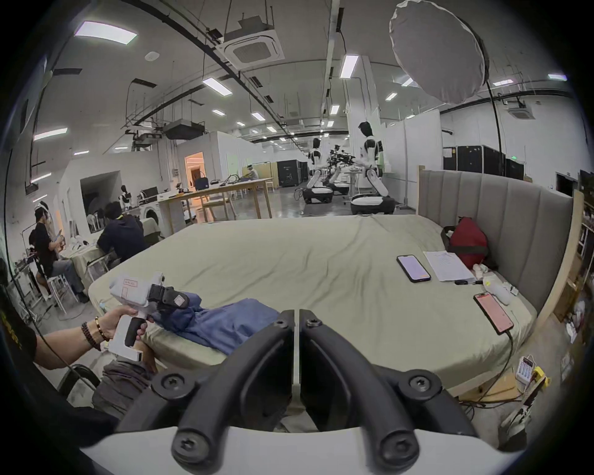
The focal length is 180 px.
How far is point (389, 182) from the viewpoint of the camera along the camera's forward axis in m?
3.58

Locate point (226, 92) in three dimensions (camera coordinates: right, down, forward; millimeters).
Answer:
(-1944, -4009, 3506)

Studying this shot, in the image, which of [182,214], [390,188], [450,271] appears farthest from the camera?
[390,188]

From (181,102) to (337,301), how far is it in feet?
30.83

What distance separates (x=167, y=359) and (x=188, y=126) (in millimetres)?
7579

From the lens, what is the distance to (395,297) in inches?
16.81

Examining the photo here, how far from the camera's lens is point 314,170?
3868 mm

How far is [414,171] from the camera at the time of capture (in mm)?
2595

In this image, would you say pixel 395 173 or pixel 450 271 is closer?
pixel 450 271

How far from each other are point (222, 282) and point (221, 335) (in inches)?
10.31

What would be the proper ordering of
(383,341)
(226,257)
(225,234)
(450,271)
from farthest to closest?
1. (225,234)
2. (226,257)
3. (450,271)
4. (383,341)

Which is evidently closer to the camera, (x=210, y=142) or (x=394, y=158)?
(x=394, y=158)

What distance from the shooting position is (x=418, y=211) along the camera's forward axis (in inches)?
43.84

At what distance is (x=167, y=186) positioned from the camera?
6.23 metres

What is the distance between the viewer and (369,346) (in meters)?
0.30

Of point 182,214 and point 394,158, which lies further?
point 394,158

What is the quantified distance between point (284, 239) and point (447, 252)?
31.16 inches

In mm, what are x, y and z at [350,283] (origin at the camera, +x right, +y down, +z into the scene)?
(165, 141, 517)

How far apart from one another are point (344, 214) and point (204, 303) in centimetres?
286.3

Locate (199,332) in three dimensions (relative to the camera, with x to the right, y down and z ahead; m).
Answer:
(-0.232, 0.226, 0.336)

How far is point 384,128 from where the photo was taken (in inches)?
127.92

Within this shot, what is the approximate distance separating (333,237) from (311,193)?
323.0cm

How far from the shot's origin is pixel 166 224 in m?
2.37
